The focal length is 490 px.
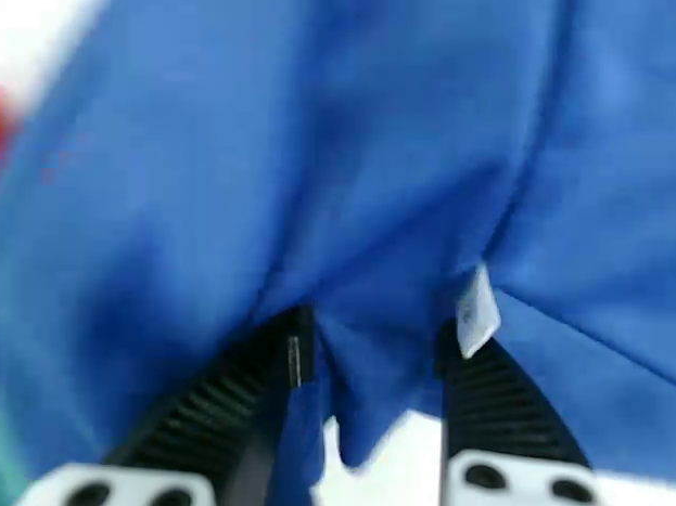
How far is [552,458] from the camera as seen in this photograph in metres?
0.080

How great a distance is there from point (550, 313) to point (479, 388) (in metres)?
0.045

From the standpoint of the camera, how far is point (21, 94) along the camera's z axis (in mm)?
126

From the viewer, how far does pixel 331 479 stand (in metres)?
0.164

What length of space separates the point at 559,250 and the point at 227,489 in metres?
0.097

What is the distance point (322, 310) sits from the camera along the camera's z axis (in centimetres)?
13.2

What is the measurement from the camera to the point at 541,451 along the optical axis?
0.267 feet

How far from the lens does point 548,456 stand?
0.080 m

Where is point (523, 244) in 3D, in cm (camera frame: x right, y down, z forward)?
(4.8, -0.2, 12.8)

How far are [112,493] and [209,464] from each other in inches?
0.60

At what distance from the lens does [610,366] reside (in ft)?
0.434

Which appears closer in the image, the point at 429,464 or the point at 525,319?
the point at 525,319

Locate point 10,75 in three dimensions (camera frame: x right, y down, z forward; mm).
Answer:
(-84, -45, 125)

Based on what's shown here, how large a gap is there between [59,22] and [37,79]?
16mm

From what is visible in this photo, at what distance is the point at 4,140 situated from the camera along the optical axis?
0.117 metres

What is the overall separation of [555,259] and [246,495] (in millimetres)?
93

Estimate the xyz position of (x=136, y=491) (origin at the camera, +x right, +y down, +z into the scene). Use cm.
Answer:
(-2.9, 3.5, 7.1)

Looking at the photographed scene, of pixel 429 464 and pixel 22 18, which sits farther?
pixel 429 464

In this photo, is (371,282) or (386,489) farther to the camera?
(386,489)

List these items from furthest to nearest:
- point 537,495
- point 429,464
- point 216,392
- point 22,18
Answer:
point 429,464
point 22,18
point 216,392
point 537,495

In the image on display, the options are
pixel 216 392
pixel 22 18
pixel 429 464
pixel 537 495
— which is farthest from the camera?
pixel 429 464

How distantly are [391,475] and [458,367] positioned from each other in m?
0.075

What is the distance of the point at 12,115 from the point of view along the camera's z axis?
0.125 m
